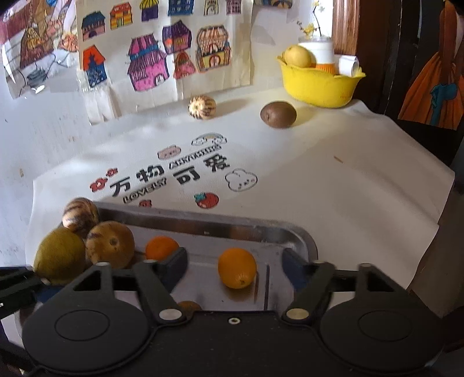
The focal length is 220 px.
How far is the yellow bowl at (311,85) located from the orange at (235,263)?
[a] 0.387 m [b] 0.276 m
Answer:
a
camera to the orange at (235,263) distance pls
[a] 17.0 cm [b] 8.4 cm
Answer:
a
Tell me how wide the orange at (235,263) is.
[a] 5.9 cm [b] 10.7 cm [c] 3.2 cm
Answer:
c
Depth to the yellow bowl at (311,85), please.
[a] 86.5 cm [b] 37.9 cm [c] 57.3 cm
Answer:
b
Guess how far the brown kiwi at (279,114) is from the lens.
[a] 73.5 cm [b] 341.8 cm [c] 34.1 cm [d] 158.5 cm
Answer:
c
